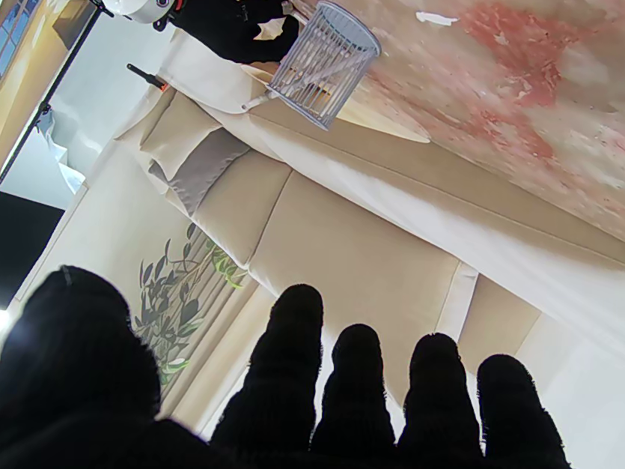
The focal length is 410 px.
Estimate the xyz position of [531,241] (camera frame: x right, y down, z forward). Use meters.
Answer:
(0.299, 0.010, 0.543)

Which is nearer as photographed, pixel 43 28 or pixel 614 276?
pixel 614 276

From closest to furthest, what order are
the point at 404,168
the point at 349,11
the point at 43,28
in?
1. the point at 349,11
2. the point at 404,168
3. the point at 43,28

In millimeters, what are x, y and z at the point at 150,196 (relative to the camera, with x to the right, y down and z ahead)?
(-417, -97, 1078)

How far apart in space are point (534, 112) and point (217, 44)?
13.59 inches

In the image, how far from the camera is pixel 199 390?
807mm

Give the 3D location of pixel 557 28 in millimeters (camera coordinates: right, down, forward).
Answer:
(131, -110, 212)

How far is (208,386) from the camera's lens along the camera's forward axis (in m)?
0.800

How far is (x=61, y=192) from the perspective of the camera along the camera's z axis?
194.49 inches

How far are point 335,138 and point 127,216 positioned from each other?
0.631 metres

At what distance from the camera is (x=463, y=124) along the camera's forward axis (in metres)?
0.471

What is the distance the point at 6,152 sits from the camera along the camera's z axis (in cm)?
168.9

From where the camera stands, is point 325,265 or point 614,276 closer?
point 614,276

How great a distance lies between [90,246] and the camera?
114.6 cm

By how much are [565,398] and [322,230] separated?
0.446m

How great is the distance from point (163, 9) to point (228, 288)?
548 millimetres

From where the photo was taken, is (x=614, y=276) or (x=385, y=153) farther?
(x=385, y=153)

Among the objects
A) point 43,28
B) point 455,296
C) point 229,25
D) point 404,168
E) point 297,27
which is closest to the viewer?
point 229,25

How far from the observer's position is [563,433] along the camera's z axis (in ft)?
1.511

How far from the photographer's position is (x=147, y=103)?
1.109 metres

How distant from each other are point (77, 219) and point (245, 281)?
0.681m

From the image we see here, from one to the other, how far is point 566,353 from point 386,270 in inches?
10.62

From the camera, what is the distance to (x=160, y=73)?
1112mm
